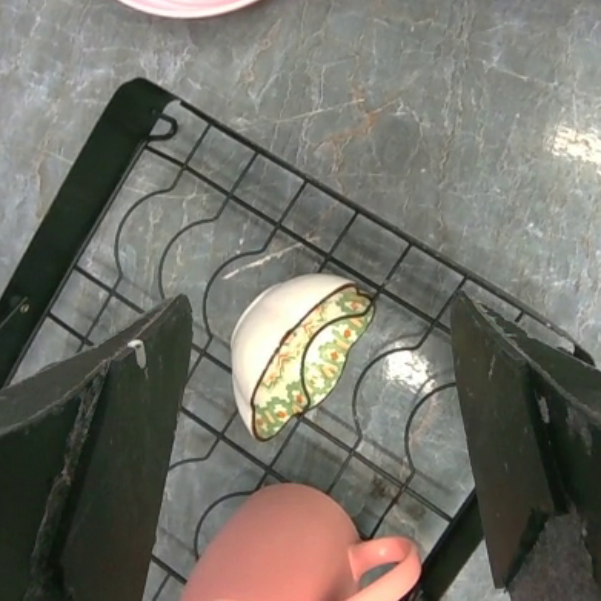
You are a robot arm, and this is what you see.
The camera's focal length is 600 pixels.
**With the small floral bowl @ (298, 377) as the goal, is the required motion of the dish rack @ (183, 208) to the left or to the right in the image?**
right

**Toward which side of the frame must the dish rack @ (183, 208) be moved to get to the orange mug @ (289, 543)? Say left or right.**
right

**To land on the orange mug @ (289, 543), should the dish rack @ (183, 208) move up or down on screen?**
down

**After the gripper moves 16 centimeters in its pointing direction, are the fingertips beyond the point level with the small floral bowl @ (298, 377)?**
Yes

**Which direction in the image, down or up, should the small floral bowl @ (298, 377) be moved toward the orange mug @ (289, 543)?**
down

